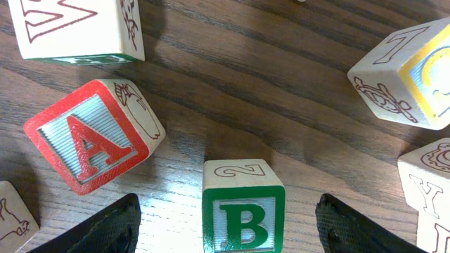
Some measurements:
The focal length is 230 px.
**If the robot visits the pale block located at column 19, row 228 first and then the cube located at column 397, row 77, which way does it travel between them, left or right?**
right

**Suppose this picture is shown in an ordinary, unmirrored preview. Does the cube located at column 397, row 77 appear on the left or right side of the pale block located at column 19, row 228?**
right

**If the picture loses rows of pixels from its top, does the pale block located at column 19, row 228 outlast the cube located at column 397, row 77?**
yes

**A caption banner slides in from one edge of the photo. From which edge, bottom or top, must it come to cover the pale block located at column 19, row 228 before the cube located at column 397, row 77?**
bottom

